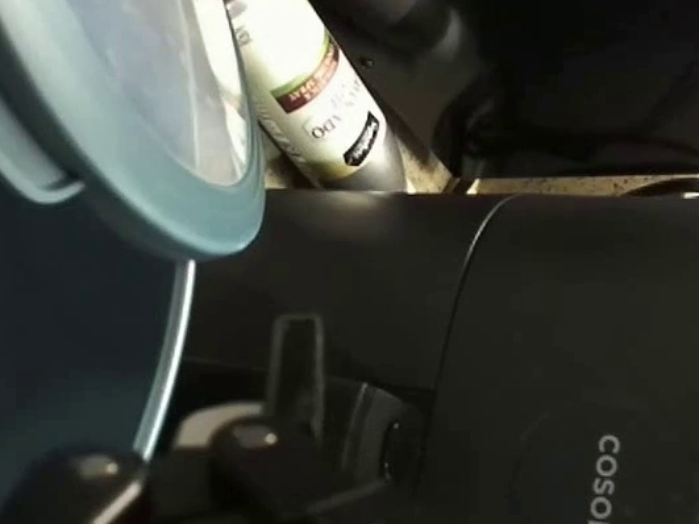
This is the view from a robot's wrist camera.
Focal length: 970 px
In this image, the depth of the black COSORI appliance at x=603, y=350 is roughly 31.6cm.
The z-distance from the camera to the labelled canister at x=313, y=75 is 44.3cm.
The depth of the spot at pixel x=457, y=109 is 60.3cm.
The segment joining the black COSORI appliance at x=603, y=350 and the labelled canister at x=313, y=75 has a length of 19.8cm.
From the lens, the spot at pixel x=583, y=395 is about 31.2cm away.
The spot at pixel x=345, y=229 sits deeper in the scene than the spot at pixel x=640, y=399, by 10.0cm.
